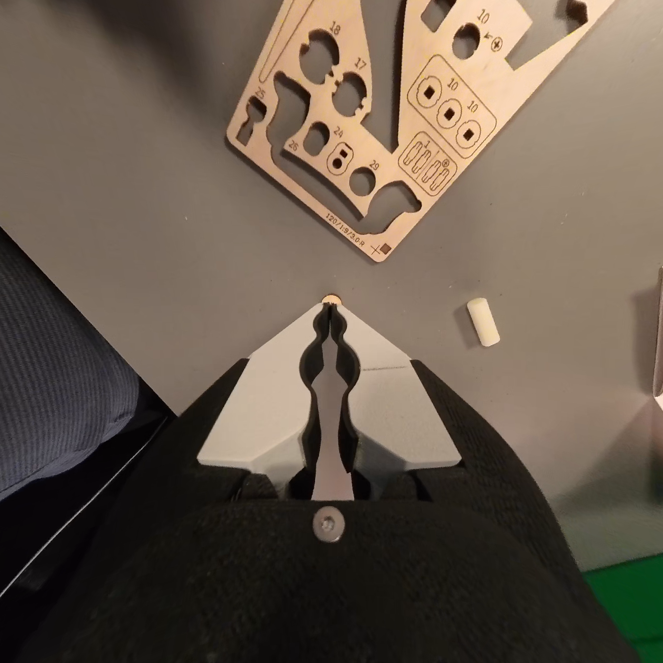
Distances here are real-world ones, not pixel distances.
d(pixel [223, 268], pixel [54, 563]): 0.465 m
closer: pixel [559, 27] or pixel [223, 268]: Pixel [559, 27]
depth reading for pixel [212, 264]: 0.153 m
